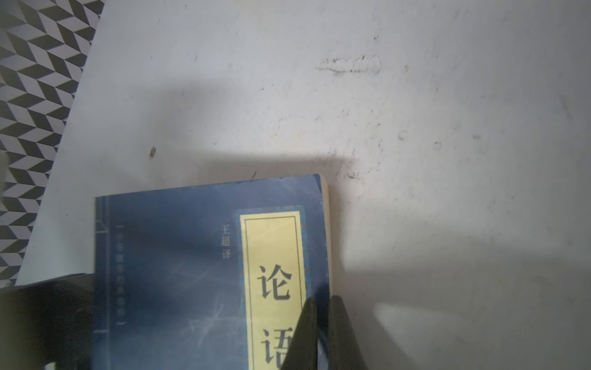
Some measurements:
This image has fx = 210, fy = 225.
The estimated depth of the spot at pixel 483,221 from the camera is 8 cm.
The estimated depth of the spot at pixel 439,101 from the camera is 9 cm.
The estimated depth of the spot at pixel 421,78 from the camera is 10 cm.
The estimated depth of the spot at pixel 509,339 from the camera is 7 cm.
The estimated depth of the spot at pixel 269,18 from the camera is 15 cm.
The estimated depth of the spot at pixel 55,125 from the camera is 39 cm.
